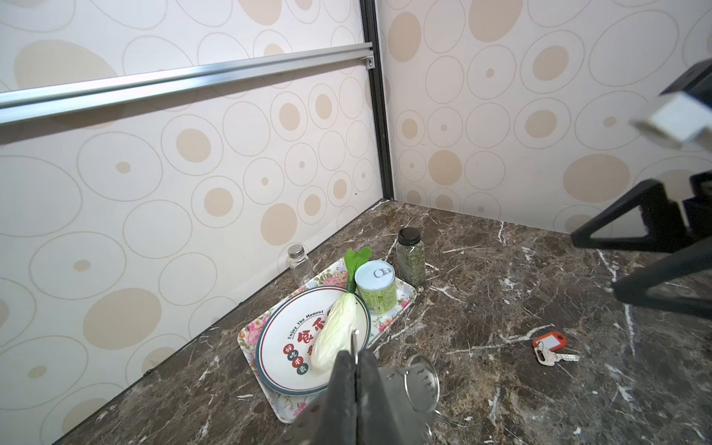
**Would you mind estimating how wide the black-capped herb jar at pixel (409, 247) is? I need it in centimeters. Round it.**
5 cm.

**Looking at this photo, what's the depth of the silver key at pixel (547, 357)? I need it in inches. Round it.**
14 in.

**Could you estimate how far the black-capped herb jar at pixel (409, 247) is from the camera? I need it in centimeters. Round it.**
47 cm.

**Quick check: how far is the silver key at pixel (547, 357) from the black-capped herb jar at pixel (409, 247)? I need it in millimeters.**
244 mm.

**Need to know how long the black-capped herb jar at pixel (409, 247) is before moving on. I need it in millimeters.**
114 mm.

